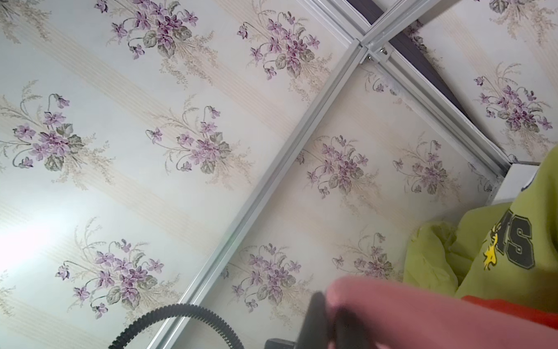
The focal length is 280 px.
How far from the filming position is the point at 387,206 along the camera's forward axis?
1.789 ft

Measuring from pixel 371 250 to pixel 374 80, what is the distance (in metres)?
0.32

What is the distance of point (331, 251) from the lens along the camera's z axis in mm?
545

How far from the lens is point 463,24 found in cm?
38.1

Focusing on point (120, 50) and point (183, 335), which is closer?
point (120, 50)

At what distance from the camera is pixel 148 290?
0.52 m

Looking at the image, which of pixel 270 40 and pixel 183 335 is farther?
pixel 183 335

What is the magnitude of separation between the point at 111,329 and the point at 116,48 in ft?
1.38

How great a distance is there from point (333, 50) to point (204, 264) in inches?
16.88

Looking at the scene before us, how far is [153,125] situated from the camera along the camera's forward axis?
49.3cm

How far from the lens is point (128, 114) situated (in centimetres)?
48.8

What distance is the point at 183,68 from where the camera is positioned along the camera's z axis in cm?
48.5

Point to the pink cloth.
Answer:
(462, 340)

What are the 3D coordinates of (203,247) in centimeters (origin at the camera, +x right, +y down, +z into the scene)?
(-12.3, 11.5, 52.1)

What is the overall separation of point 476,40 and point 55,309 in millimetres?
769

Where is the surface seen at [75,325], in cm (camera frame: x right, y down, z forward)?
(-30.6, 21.5, 51.5)

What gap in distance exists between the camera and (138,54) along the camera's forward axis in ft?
1.57
